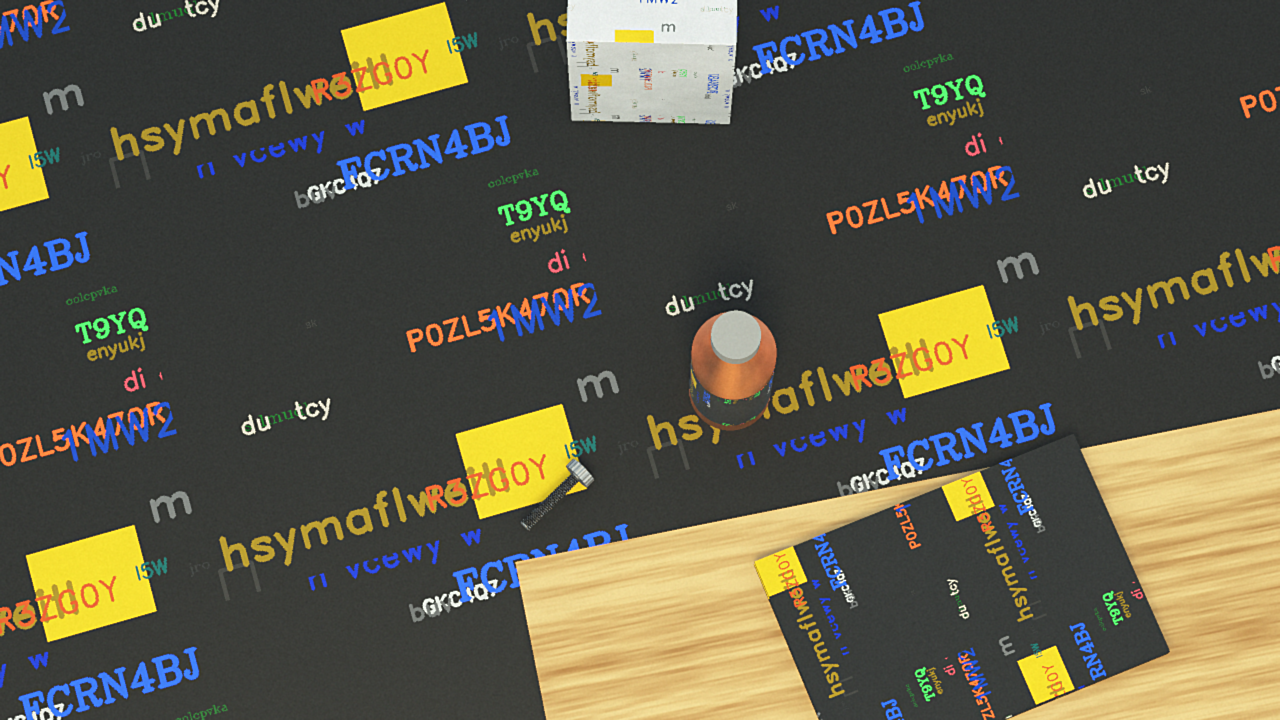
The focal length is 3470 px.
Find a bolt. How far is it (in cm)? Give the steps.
Pixel: (559, 492)
Edges: (525, 527), (584, 468)
Size in pixels = √((584 - 525)² + (527 - 468)²) = 83 px
Actual size ≈ 5.3 cm
Distance = focal length · actual size / size in pixels = 3470 · 5.3 / 83 = 221.6 cm
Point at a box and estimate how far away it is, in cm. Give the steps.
Pixel: (651, 60)
Edges: (568, 62), (734, 62)
Size in pixels = 734 - 568 = 166 px
Actual size ≈ 10.3 cm
Distance = focal length · actual size / size in pixels = 3470 · 10.3 / 166 = 215.3 cm
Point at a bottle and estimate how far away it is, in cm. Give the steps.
Pixel: (732, 370)
Edges: (691, 365), (773, 376)
Size in pixels = √((773 - 691)² + (376 - 365)²) = 83 px
Actual size ≈ 5.0 cm
Distance = focal length · actual size / size in pixels = 3470 · 5.0 / 83 = 209.0 cm
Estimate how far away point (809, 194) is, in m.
2.256
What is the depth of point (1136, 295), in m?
2.240
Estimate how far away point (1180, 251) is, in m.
2.247
